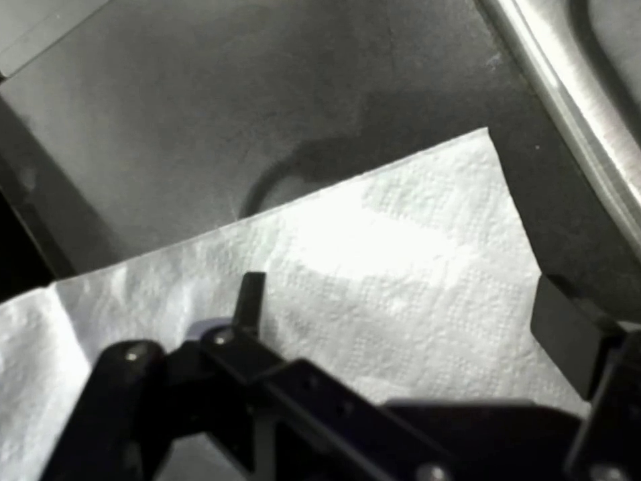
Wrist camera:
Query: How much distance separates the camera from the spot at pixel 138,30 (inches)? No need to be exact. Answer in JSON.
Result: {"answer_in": 7}
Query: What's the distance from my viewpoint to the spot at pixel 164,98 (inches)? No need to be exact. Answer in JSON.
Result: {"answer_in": 7}
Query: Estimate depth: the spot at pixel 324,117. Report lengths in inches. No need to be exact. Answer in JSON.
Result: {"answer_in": 7}
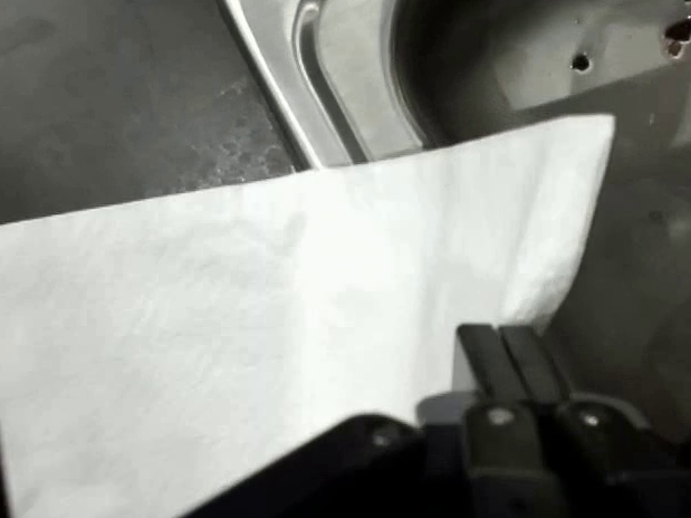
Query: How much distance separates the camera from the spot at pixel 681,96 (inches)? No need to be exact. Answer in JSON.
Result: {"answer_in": 16}
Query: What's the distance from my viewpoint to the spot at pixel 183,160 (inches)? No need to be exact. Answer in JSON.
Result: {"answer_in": 13}
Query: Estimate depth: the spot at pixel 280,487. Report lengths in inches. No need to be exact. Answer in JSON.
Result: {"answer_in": 4}
